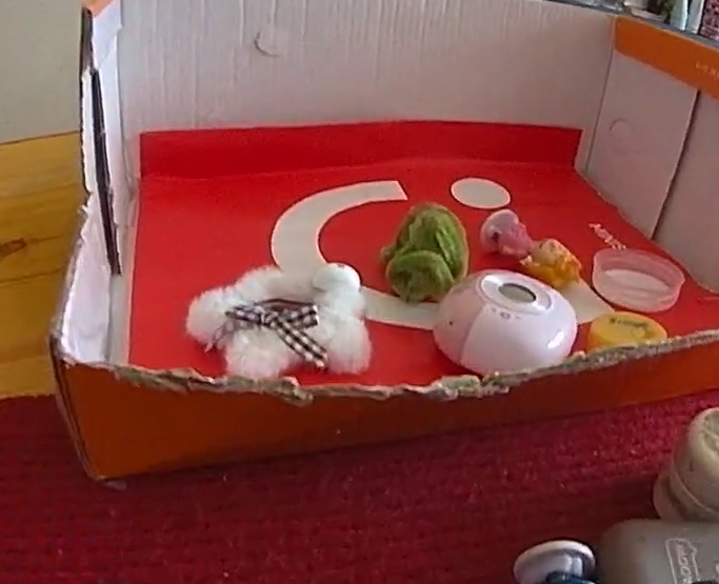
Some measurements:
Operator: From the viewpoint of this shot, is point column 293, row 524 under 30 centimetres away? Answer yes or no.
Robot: Yes
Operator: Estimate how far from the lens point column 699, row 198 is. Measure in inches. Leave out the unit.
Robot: 11.5
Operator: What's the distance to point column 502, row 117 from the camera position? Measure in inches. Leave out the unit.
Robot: 14.2
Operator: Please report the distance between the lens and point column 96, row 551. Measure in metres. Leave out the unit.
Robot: 0.150
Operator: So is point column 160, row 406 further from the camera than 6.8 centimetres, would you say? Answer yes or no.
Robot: Yes
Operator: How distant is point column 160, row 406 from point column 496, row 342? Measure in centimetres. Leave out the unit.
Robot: 10.3
